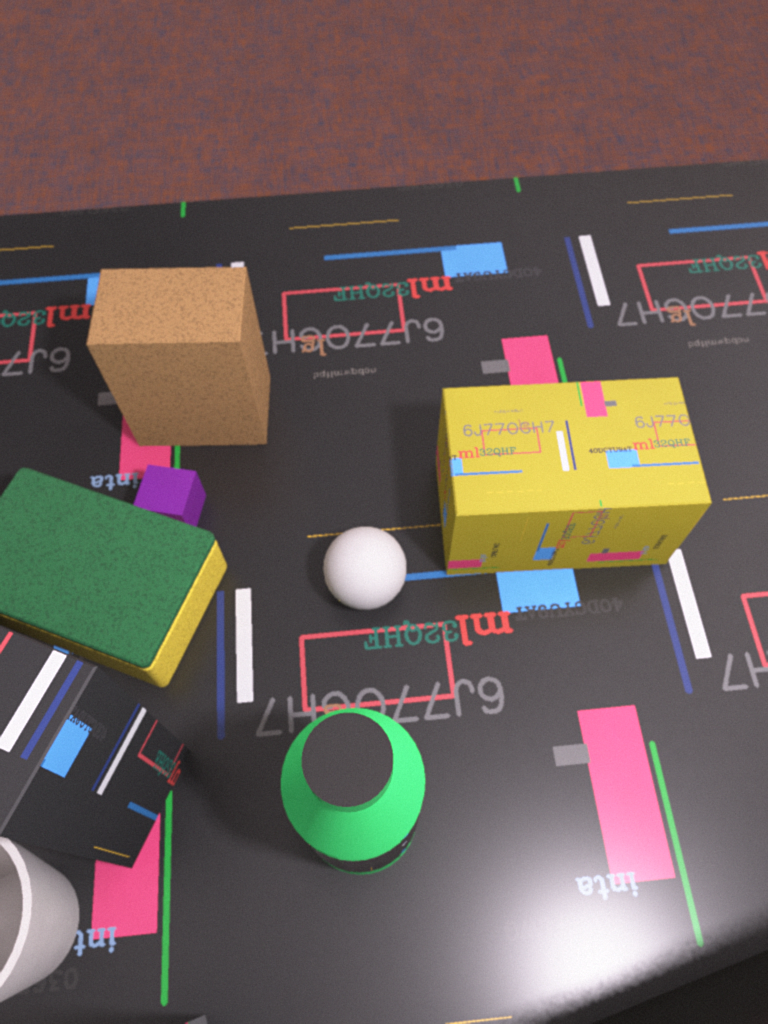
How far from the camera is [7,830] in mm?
253

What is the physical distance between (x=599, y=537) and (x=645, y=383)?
8.1 cm

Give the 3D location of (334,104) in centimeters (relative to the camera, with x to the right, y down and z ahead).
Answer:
(-9.6, -79.0, 158.3)

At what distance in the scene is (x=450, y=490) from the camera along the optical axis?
399 millimetres

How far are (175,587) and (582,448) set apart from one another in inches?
8.24

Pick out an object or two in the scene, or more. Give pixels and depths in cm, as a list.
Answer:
- block (172, 493): 43.7 cm
- ball (365, 568): 40.1 cm

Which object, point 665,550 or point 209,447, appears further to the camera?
point 209,447

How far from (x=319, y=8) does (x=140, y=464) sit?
5.316 feet

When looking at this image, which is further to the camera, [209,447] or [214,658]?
[209,447]

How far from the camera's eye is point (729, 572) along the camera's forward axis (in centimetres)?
44.3

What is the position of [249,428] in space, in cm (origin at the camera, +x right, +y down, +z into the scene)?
(-7.7, -4.8, 46.7)

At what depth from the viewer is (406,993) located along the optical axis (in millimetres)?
354

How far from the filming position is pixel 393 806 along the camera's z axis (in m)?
0.28

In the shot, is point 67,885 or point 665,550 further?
point 665,550

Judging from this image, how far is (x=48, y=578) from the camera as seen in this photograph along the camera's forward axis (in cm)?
40.2

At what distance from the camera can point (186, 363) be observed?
0.41 meters

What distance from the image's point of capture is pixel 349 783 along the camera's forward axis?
0.858 ft

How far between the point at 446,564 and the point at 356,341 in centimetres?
16.5
